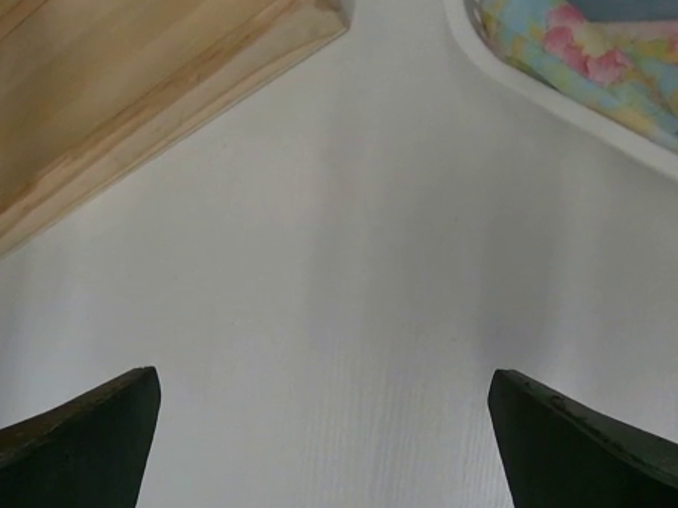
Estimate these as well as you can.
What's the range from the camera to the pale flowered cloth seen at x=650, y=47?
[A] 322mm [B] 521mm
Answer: A
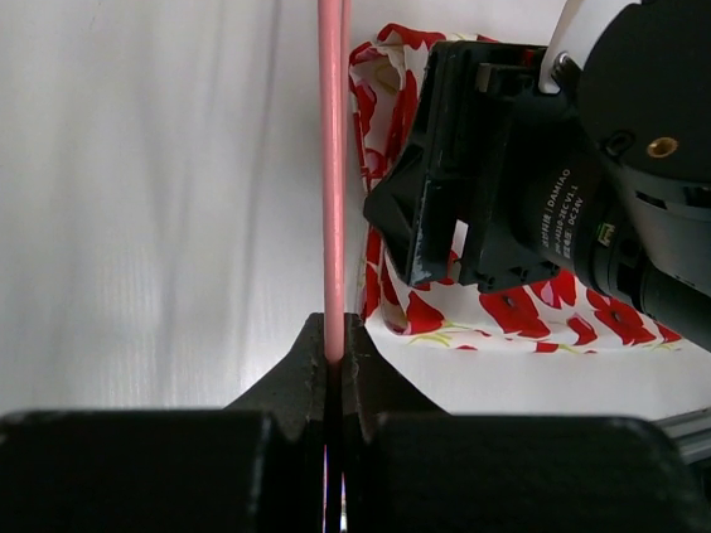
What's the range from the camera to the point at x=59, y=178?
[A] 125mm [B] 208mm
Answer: B
